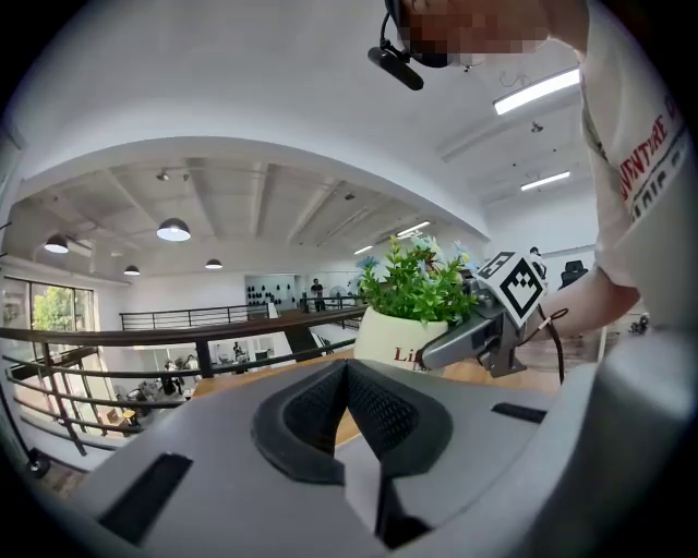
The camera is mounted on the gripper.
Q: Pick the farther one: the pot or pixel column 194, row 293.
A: Probably pixel column 194, row 293.
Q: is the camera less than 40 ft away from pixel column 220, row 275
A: Yes.
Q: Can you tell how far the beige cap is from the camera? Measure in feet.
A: I don't see a beige cap.
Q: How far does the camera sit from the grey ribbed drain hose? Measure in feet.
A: The camera can't see the grey ribbed drain hose from here.
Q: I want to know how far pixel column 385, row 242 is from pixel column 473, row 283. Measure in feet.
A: Approximately 18.6 ft.
